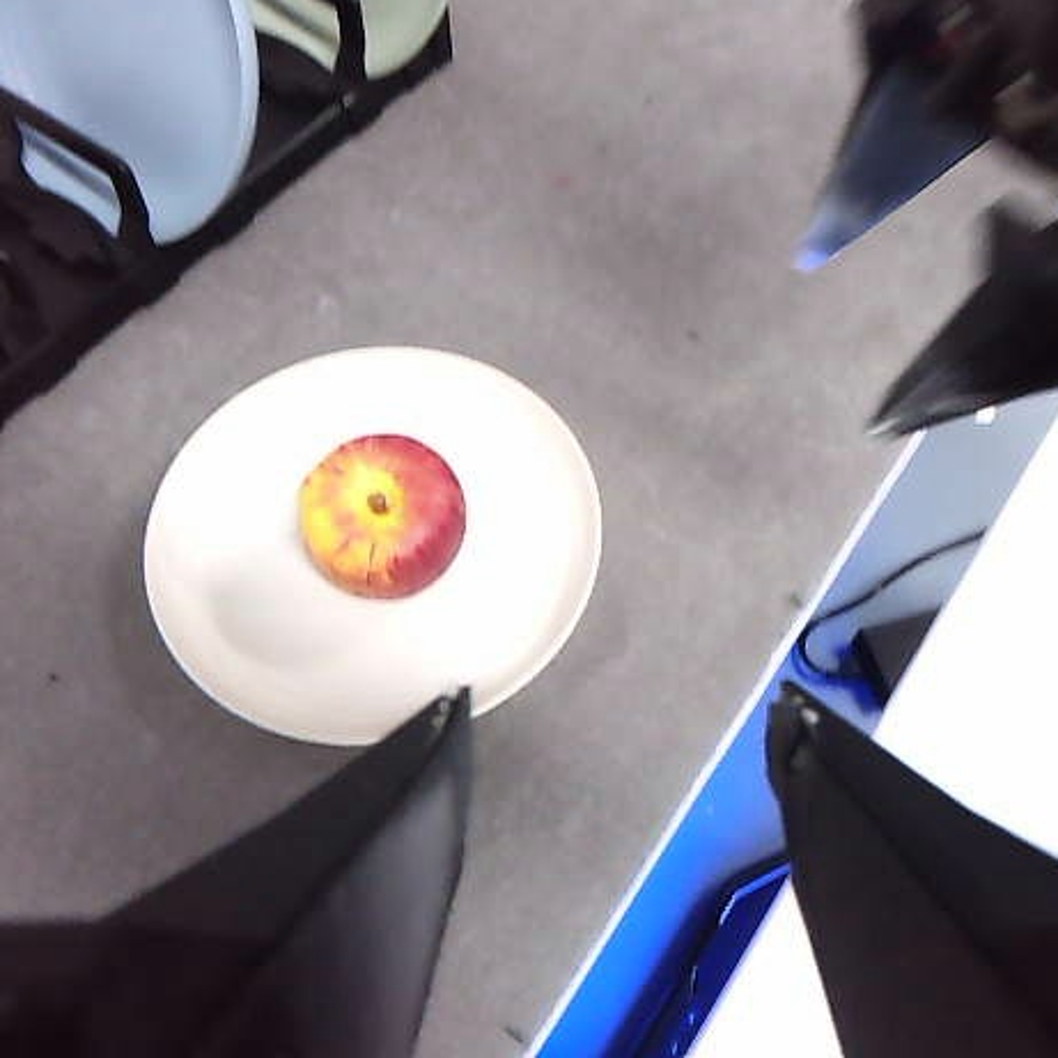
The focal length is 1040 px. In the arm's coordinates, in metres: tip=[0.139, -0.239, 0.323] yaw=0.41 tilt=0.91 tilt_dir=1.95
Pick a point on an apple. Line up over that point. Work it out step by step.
Apple: at (384, 512)
Going straight down, the gripper lands at: (589, 1009)
Offset right in the picture: about -0.094 m
Offset up in the picture: about 0.192 m
Picture right, in the arm's axes = (cos(yaw), sin(yaw)) = (cos(0.41), sin(0.41)) = (0.917, 0.399)
Picture up, in the arm's axes = (-sin(yaw), cos(yaw)) = (-0.399, 0.917)
Move = offset right * picture right + offset up * picture up = -0.094 * (0.917, 0.399) + 0.192 * (-0.399, 0.917) = (-0.163, 0.139) m
Goal = tip + move = (0.139, -0.239) + (-0.163, 0.139) = (-0.024, -0.100) m
Length of the move = sqrt((-0.163)^2 + 0.139^2) = 0.214 m
Lined up to begin with (within 0.02 m)? 0.214 >= 0.02, so no
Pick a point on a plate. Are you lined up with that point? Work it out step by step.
Plate: at (313, 662)
Going straight down, the gripper lands at: (589, 1009)
Offset right in the picture: about -0.124 m
Offset up in the picture: about 0.137 m
Picture right, in the arm's axes = (cos(yaw), sin(yaw)) = (cos(0.41), sin(0.41)) = (0.917, 0.399)
Picture up, in the arm's axes = (-sin(yaw), cos(yaw)) = (-0.399, 0.917)
Move = offset right * picture right + offset up * picture up = -0.124 * (0.917, 0.399) + 0.137 * (-0.399, 0.917) = (-0.168, 0.076) m
Goal = tip + move = (0.139, -0.239) + (-0.168, 0.076) = (-0.029, -0.163) m
Length of the move = sqrt((-0.168)^2 + 0.076^2) = 0.184 m
Lined up (within 0.02 m)? 0.184 >= 0.02, so no
